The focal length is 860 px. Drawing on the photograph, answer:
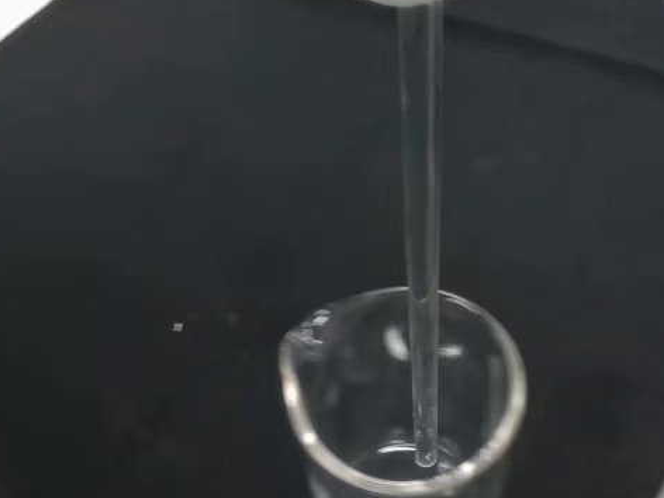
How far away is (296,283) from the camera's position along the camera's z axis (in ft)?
1.293

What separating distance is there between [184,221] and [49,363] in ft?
0.306

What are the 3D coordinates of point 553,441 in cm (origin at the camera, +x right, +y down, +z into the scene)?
(8.7, 7.6, 33.3)

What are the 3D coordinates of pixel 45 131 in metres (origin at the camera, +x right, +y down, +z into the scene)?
(-0.154, -0.063, 0.476)

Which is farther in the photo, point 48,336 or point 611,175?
point 611,175

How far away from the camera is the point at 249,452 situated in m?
0.341

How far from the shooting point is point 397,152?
444 millimetres

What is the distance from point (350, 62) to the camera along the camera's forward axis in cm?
49.3

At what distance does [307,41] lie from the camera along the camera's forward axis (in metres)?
0.509

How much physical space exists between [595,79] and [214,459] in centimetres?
28.8

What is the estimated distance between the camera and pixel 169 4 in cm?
54.2

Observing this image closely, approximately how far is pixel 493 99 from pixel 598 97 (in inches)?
2.19

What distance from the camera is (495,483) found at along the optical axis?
253 mm

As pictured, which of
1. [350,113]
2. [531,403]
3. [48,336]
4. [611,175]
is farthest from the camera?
[350,113]

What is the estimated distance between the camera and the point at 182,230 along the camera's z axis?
1.383 ft

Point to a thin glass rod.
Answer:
[421,220]

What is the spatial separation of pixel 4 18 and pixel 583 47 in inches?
34.38

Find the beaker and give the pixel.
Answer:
[401, 446]

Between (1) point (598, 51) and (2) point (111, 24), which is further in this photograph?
(2) point (111, 24)
